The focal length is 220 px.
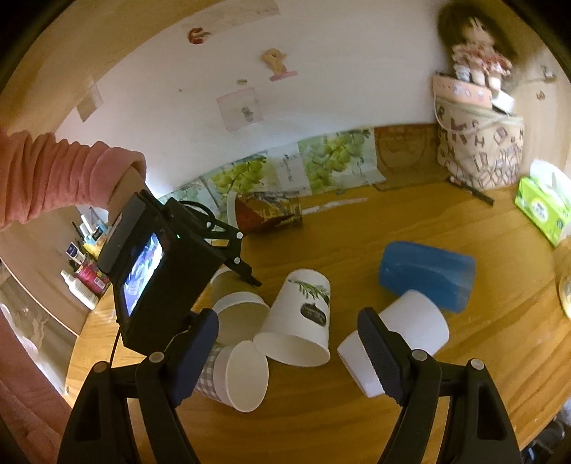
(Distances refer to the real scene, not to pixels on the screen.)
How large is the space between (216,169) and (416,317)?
418 mm

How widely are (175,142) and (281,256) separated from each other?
0.308 metres

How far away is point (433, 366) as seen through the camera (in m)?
0.061

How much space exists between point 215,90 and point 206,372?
1.369 feet

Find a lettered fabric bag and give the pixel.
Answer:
[478,150]

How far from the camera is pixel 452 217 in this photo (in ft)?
0.919

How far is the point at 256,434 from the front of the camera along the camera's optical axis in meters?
0.162

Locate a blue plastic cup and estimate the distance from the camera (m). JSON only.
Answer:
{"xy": [425, 275], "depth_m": 0.179}

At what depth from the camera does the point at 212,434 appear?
0.547 feet

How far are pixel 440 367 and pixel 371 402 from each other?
0.134m

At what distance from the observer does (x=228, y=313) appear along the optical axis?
21.1 cm

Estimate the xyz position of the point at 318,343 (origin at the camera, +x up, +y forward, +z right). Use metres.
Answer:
(-0.075, 0.169, 0.024)

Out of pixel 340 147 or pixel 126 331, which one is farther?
pixel 340 147

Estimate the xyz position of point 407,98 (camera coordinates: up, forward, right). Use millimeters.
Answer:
(304, 308, 232)

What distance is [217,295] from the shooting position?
0.761ft

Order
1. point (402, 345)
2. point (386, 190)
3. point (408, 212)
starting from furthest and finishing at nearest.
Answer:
point (386, 190), point (408, 212), point (402, 345)

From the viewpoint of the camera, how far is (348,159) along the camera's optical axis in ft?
1.342

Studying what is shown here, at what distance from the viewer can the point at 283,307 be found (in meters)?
0.191

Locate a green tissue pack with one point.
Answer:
[542,207]

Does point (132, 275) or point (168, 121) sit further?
point (168, 121)

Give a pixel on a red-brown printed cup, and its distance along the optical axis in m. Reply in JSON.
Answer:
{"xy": [268, 211], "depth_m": 0.329}
